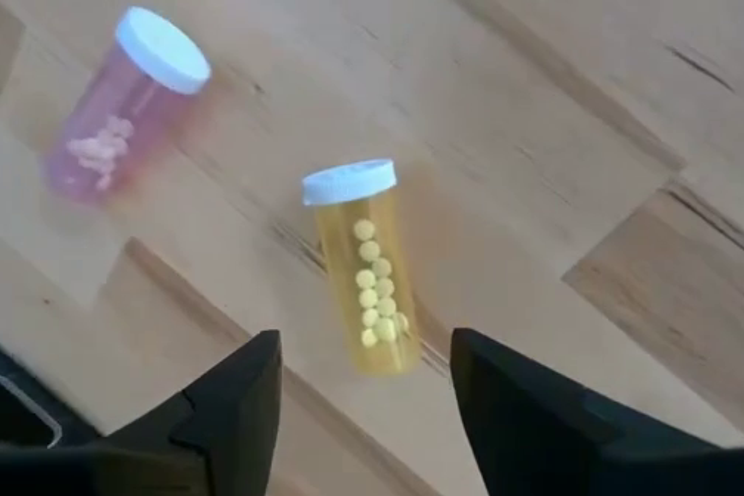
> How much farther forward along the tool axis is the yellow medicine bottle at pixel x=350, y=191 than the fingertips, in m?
It's 0.038m.
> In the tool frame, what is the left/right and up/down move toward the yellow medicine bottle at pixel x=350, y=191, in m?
Move the gripper 0.004m to the left and 0.028m up.
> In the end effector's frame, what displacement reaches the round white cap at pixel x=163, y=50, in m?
Measured from the fingertips in the gripper's own frame, the round white cap at pixel x=163, y=50 lies 0.057m to the left, 0.066m up and 0.051m forward.
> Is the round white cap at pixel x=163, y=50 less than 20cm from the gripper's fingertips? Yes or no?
yes
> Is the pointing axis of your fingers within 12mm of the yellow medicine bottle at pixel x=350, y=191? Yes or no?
no
